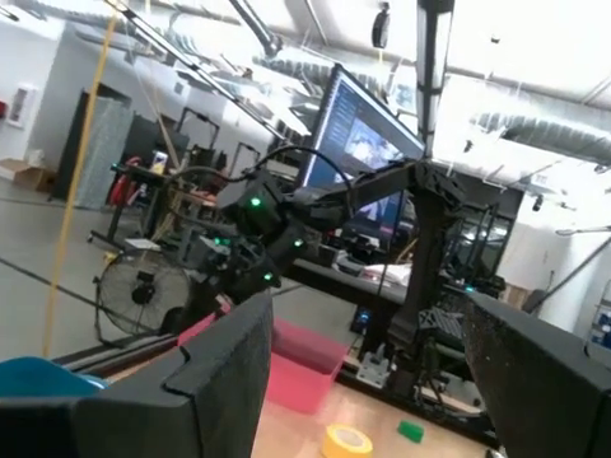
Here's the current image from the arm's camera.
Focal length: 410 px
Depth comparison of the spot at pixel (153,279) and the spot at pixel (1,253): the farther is the spot at pixel (1,253).
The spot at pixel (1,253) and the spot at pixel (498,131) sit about 4.6 meters from each other.
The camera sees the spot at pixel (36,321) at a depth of 2.5 meters.
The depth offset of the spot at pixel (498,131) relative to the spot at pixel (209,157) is -0.9 meters.
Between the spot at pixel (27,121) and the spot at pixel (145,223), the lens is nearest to the spot at pixel (145,223).
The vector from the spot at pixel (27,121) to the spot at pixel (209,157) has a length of 2.4 meters.
